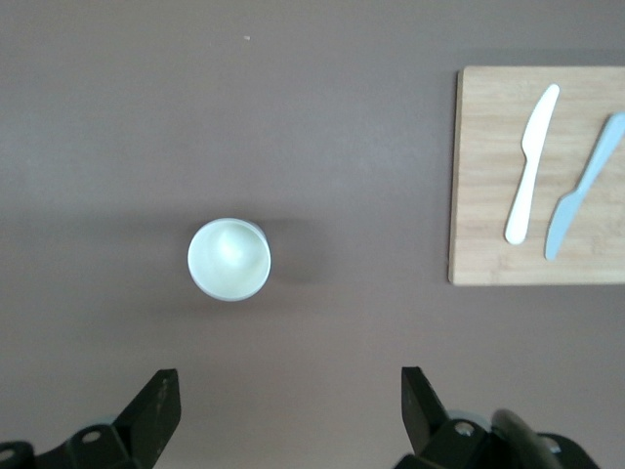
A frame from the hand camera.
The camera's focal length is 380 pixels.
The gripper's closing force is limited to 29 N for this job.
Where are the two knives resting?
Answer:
The two knives are lying on a light wooden board.
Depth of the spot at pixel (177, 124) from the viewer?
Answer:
40.8 centimetres
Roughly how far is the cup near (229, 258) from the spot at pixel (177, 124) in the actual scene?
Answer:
15.9 centimetres
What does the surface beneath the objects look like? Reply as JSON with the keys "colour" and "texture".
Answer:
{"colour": "grey", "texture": "smooth"}
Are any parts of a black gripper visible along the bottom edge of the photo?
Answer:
Yes, on both sides
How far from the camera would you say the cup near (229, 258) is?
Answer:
38.0 centimetres
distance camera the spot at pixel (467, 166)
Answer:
41.1 centimetres
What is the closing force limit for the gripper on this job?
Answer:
29 N
